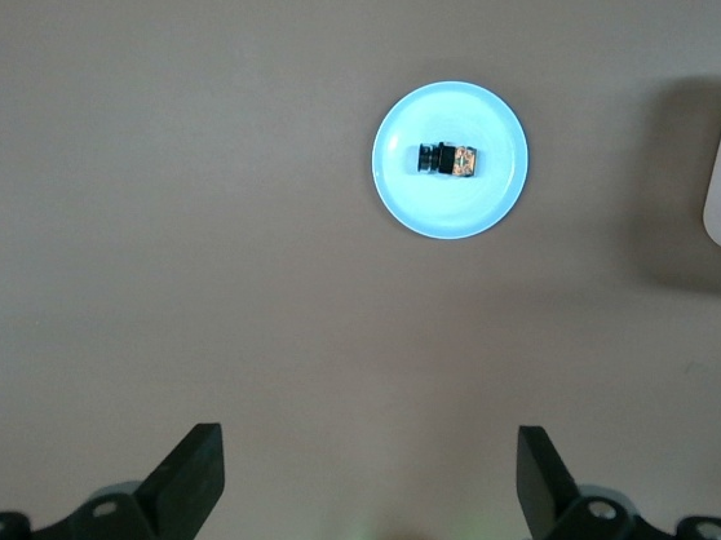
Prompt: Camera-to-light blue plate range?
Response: About 599 millimetres.

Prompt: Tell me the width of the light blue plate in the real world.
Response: About 186 millimetres.

